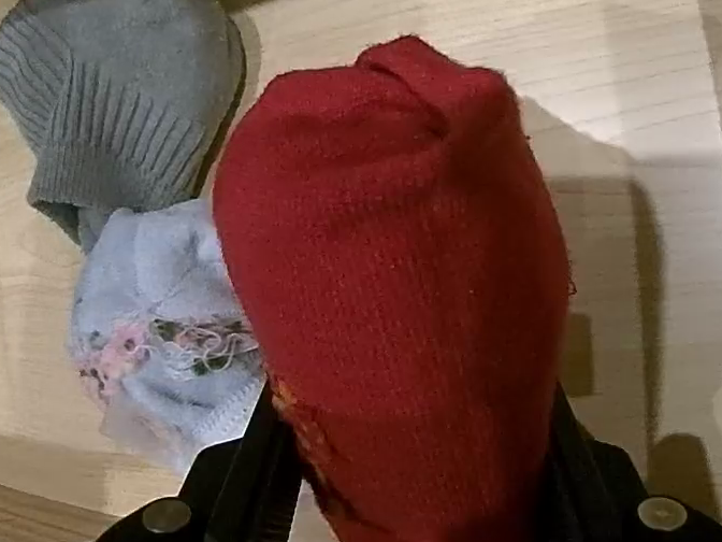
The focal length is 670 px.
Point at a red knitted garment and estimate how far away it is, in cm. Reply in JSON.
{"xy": [387, 220], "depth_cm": 7.8}
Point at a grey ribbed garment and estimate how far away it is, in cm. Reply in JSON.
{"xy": [112, 65], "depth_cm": 16.4}
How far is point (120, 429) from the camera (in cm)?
15.4
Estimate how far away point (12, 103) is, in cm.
17.3
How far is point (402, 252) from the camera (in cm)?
7.9
